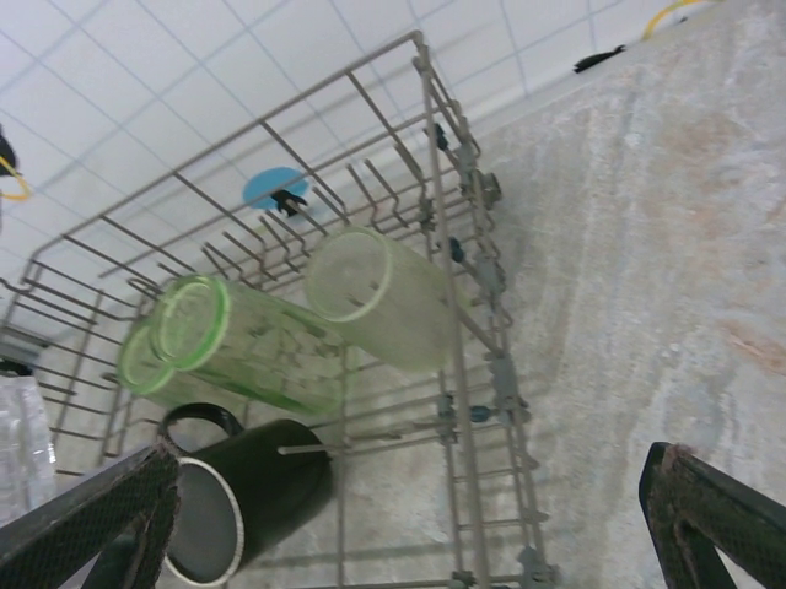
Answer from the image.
- If this photo were printed on thin paper and viewed from the back against a light, which side would the green tumblers @ (233,344) be on, right or left?
- right
- If the gripper swept sideways toward the mug @ (246,491), which of its sides, left or right, would the gripper reach first, as seen from the camera?
- right
- If a horizontal line sweeps down the photo from its top edge, which would it touch first, the mug @ (246,491) or the green tumblers @ (233,344)?
- the green tumblers
- Which way, right or left, should a helper shove the green tumblers @ (233,344), as seen by the camera, so the gap between it and the gripper grows?
- left
